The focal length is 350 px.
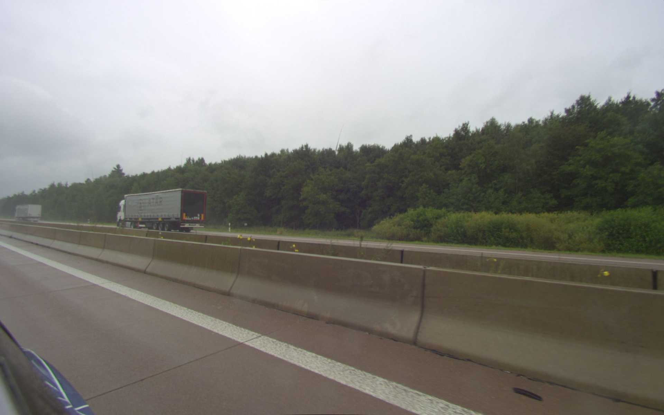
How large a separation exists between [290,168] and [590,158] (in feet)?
145

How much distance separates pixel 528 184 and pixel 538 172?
2.33 metres

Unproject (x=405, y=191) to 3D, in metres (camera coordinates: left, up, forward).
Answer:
(-12.36, 2.20, 54.12)

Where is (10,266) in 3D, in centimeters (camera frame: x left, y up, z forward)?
(902, -166, 983)

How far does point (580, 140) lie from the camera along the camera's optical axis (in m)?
37.1

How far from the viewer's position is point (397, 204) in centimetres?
5433

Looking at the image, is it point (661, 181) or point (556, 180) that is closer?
point (661, 181)

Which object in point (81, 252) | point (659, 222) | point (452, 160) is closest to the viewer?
point (81, 252)

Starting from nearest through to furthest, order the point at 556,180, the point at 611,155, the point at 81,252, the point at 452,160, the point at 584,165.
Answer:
1. the point at 81,252
2. the point at 611,155
3. the point at 584,165
4. the point at 556,180
5. the point at 452,160

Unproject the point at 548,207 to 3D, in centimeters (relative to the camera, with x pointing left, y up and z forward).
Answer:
(-2250, -11, 3501)

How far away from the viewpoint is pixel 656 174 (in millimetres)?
29667

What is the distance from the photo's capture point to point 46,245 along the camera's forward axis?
14.9 m

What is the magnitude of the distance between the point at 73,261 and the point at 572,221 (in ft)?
97.8

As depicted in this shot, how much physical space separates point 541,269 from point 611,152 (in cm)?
3667

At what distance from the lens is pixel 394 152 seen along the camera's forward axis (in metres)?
55.6

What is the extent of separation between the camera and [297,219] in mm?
66687

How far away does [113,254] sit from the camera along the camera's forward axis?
32.6ft

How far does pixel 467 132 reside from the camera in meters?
57.1

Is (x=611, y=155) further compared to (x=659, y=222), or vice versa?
(x=611, y=155)

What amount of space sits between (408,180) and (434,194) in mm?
5315

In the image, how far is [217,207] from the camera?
32306 millimetres

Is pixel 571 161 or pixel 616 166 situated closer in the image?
pixel 616 166

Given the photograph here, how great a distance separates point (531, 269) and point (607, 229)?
2031cm
